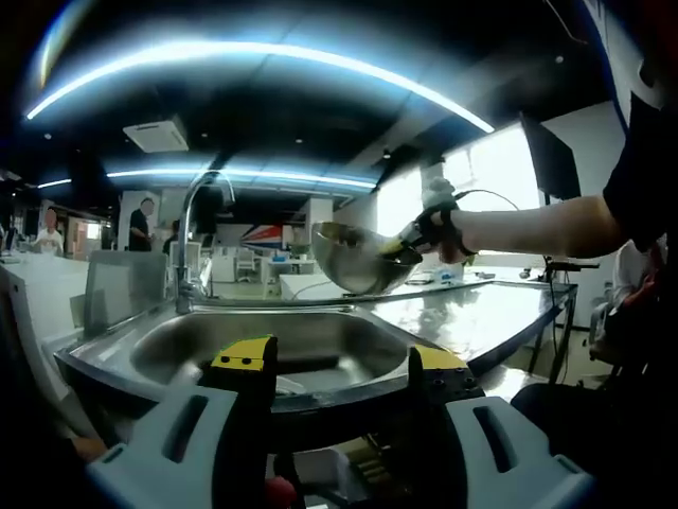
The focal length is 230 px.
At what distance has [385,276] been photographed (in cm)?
37.9

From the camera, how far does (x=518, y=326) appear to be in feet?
0.990

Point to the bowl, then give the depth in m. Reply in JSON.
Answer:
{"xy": [355, 260], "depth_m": 0.364}

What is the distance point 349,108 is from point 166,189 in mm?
3826

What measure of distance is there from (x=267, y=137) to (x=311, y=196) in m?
2.264

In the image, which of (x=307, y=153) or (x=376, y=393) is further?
(x=307, y=153)

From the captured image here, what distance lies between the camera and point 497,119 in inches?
78.93

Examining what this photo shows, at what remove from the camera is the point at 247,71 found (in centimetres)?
154.5

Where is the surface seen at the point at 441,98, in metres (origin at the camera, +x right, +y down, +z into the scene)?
(0.956, -1.541, 1.696)

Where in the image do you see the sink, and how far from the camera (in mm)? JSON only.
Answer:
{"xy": [318, 333], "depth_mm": 512}

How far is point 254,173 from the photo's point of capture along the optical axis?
3723 millimetres

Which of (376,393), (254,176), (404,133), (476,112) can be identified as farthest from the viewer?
(254,176)

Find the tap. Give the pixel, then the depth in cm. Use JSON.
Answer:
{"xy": [182, 244], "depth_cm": 42.0}

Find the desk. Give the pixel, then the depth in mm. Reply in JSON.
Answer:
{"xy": [487, 313], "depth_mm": 419}

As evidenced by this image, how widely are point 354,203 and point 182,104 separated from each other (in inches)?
158.43

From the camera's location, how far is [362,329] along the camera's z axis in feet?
1.553

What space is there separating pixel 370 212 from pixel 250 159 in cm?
268.2

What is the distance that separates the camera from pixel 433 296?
2.137 feet

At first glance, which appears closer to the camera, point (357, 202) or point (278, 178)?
point (278, 178)

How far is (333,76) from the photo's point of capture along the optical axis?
1.800 metres

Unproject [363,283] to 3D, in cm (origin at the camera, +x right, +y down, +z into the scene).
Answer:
(3.2, 5.3, 38.8)
